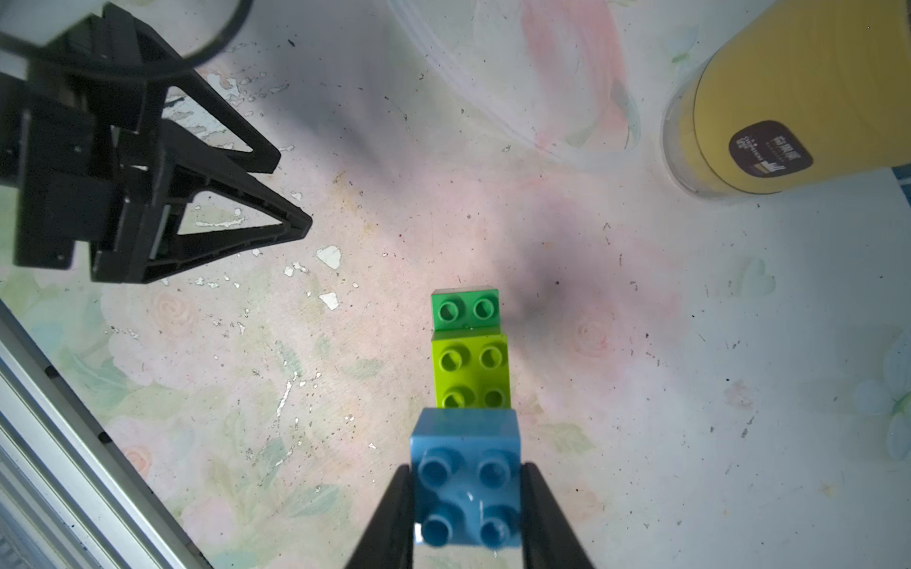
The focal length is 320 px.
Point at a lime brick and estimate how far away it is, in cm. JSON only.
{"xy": [471, 371], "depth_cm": 13.2}
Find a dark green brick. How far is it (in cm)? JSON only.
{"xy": [466, 310], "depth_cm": 14.5}
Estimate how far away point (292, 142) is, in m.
0.28
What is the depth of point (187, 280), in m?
0.28
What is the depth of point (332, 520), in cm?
29.6
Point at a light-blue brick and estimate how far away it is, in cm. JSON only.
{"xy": [466, 482], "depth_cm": 8.8}
